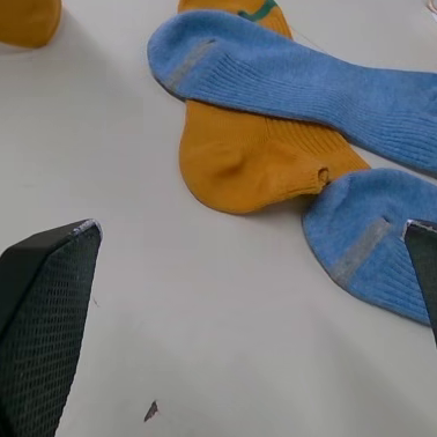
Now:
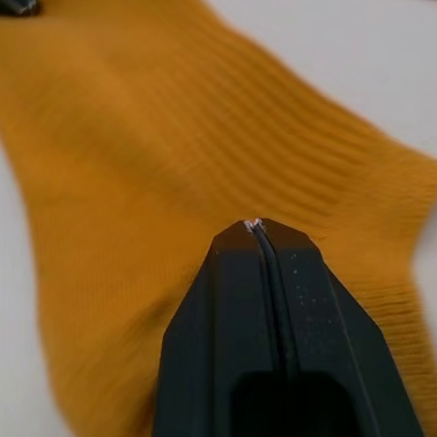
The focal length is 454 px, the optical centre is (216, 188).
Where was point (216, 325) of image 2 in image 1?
on the gripper
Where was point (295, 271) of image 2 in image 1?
on the gripper
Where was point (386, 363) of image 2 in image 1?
on the gripper
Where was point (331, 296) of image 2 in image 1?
on the gripper
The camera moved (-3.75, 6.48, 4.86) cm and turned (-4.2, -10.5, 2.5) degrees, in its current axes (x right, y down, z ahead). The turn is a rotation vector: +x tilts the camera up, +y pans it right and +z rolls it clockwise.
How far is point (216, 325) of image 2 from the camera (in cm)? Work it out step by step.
Match in image 1: it moves with the camera, so can't triangulate
Estimated depth: about 6.3 cm
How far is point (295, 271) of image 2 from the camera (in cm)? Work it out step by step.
Match in image 1: it moves with the camera, so can't triangulate
Estimated depth: about 7.2 cm
